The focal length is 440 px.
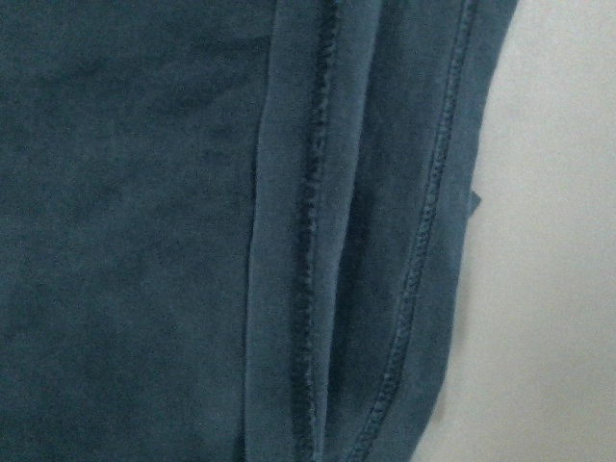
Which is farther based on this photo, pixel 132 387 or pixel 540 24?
pixel 540 24

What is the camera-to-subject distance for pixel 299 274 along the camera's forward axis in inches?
5.21

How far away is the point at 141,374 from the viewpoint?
0.130 m

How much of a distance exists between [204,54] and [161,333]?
0.081 meters

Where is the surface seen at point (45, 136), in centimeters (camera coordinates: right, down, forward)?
(-7.1, -2.5, 12.0)

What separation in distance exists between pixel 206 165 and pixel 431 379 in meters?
0.097

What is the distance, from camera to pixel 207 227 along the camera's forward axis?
0.130 m

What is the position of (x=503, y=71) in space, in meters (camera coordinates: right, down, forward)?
(0.066, -0.053, 0.150)

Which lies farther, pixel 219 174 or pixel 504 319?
pixel 504 319

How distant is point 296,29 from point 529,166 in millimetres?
94

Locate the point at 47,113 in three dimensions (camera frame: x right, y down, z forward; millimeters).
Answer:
(-70, -31, 119)

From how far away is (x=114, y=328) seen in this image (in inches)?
5.02

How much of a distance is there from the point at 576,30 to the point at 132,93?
0.485 ft

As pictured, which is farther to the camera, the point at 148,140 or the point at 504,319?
the point at 504,319

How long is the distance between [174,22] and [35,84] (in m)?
0.040

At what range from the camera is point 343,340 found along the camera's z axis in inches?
5.52

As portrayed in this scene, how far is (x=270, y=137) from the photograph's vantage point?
129 mm

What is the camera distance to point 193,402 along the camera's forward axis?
0.134m

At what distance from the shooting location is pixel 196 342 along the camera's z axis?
5.21 inches

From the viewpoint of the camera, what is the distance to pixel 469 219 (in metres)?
0.155

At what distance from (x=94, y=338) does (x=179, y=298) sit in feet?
0.085
